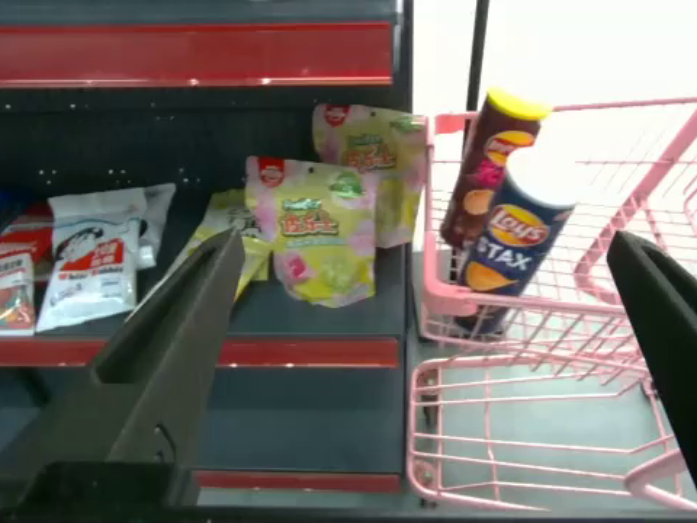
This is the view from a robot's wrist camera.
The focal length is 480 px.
### How far from the camera would you say the maroon can at pixel (484, 160) is (m)?
0.497 m

### does the point at (73, 144) sit further than 2 m away from the lens
Reply YES or NO.
NO

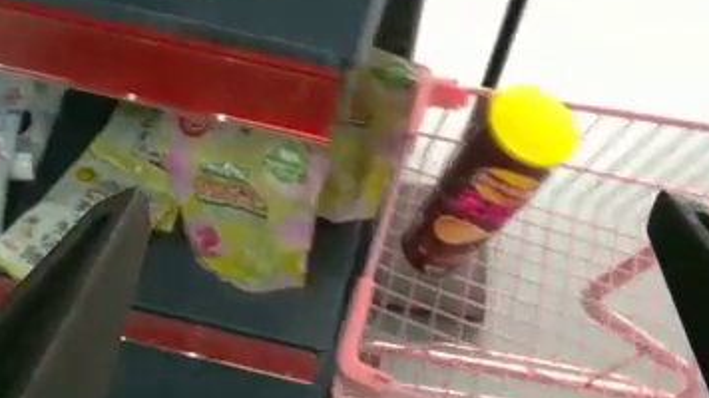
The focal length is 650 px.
### How far from the camera would you say the yellow lid at pixel (532, 128) is (m)?
0.465 m

### does the point at (82, 42) sit further than 0.5 m away from the lens
Reply YES or NO.
NO

